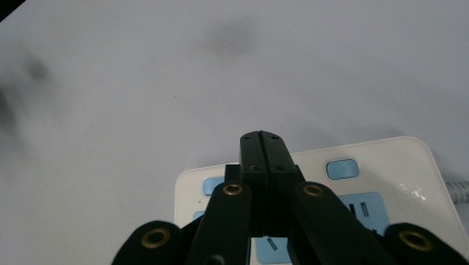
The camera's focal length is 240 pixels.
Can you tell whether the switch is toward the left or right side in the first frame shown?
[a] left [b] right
b
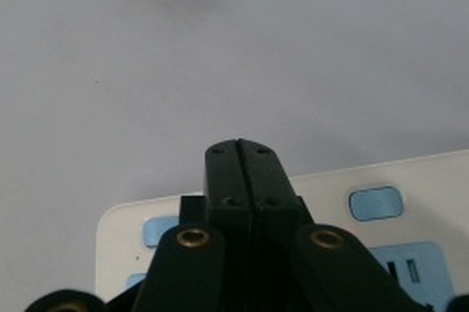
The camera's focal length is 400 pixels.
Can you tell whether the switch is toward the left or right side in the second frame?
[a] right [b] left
a
